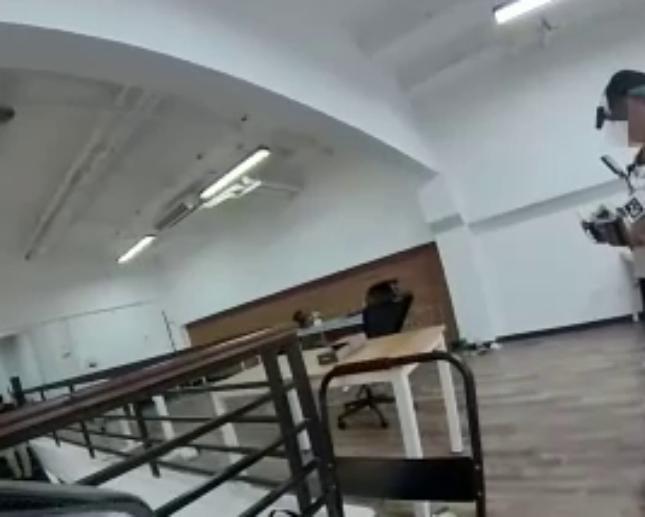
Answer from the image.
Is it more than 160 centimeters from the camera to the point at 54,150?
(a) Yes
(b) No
a
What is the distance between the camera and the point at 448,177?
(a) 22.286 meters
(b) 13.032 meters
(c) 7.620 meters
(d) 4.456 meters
d
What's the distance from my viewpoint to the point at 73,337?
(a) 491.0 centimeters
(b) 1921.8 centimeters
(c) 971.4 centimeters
a
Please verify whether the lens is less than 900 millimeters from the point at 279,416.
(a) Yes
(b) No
b
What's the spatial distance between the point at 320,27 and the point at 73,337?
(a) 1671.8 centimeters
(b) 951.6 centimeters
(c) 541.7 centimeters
c
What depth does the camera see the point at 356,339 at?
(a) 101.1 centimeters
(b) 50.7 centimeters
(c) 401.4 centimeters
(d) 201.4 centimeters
d
